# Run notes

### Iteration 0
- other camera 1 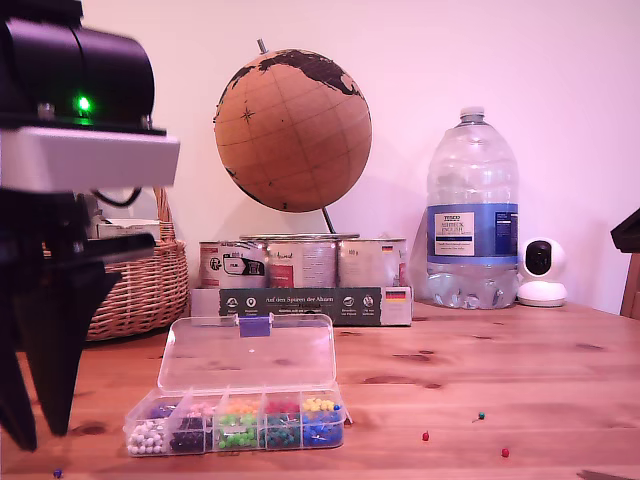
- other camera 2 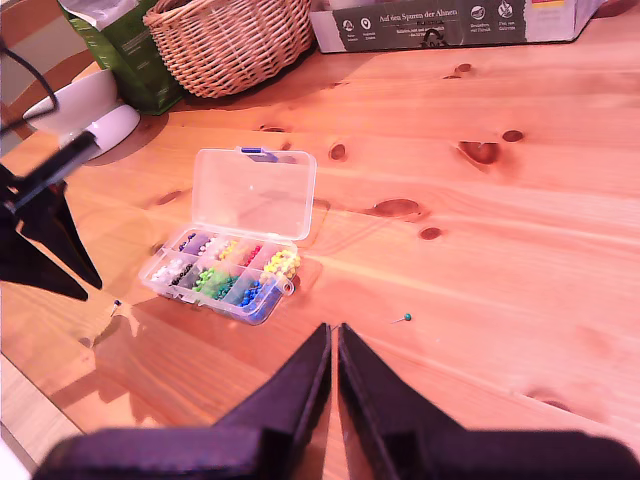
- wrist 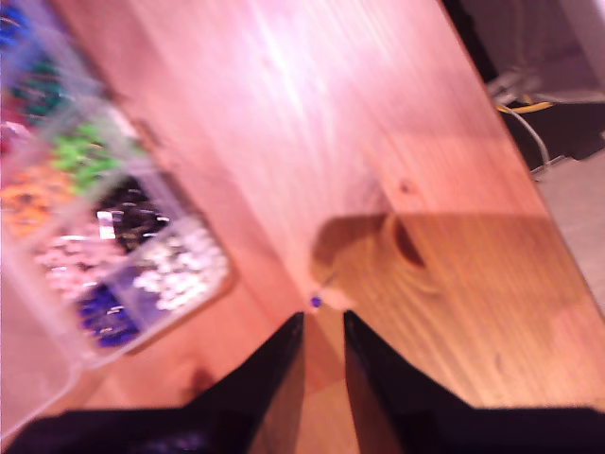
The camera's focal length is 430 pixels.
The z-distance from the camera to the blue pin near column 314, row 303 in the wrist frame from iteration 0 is 16cm.

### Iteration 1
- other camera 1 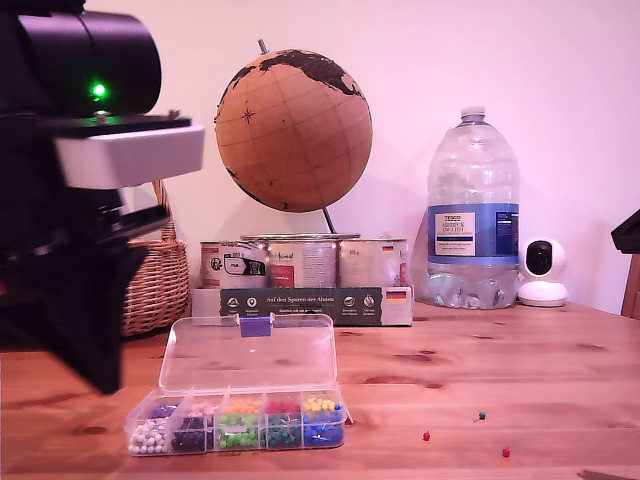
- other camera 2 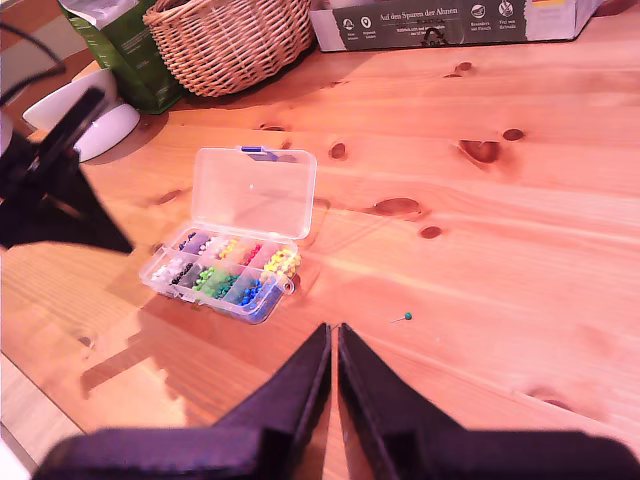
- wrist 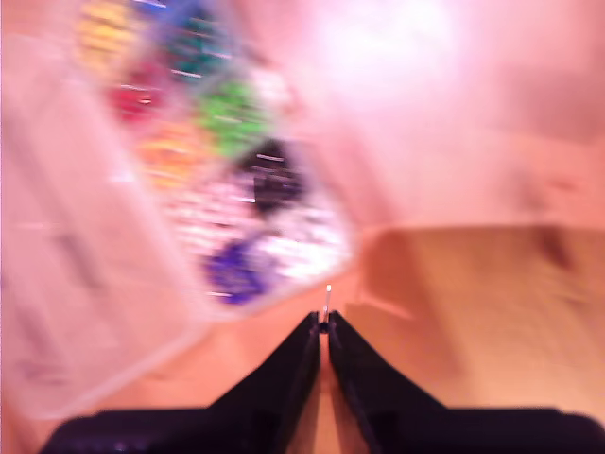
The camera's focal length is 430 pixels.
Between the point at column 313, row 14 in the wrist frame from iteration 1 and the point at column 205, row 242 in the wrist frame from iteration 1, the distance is 9cm.
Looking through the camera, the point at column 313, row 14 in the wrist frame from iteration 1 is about 14cm away.
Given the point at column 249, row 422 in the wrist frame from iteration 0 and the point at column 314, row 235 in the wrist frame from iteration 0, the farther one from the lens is the point at column 314, row 235 in the wrist frame from iteration 0.
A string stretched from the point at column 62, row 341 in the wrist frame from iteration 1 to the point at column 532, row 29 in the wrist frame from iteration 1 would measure 23cm.
